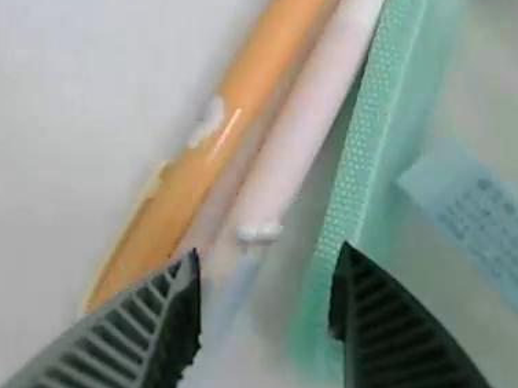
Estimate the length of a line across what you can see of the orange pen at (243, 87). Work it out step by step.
True span ≈ 1.1 cm
Edge pixels: (225, 76), (265, 101)
Span in pixels = √((265 - 225)² + (101 - 76)²) = 47 px
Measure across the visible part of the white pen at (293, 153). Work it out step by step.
True span ≈ 1.2 cm
Edge pixels: (267, 140), (311, 162)
Span in pixels = √((311 - 267)² + (162 - 140)²) = 49 px
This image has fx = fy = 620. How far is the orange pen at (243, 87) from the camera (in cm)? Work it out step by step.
Distance = focal length × true span / span in pixels = 620 × 1.1 / 47 = 14.5 cm
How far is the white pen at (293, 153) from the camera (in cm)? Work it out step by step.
Distance = focal length × true span / span in pixels = 620 × 1.2 / 49 = 15.2 cm
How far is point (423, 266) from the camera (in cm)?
14.7
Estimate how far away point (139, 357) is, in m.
0.099
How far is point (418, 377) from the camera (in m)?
0.089
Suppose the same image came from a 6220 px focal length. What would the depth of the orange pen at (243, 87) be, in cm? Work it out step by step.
Distance = focal length × true span / span in pixels = 6220 × 1.1 / 47 = 145.6 cm
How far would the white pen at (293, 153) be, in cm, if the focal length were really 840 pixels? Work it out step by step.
Distance = focal length × true span / span in pixels = 840 × 1.2 / 49 = 20.6 cm
